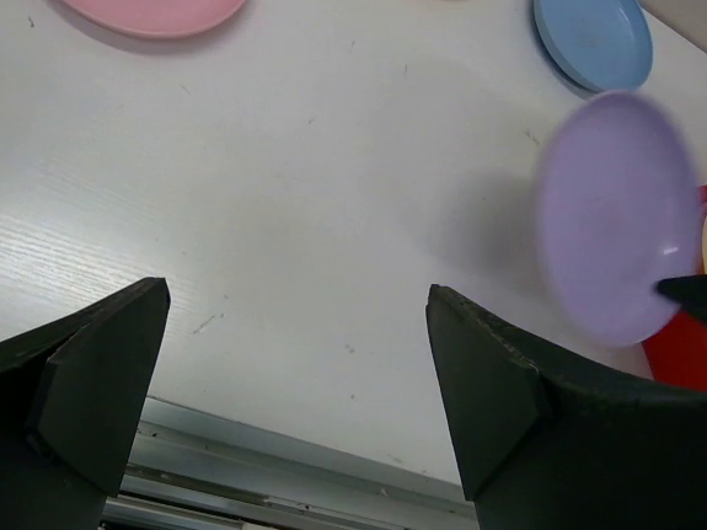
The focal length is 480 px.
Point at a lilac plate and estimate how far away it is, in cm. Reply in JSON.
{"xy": [617, 228], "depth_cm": 39.3}
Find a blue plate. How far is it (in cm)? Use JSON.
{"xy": [593, 28], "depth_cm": 63.4}
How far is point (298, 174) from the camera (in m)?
0.44
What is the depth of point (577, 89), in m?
0.60
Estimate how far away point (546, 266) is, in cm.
35.2
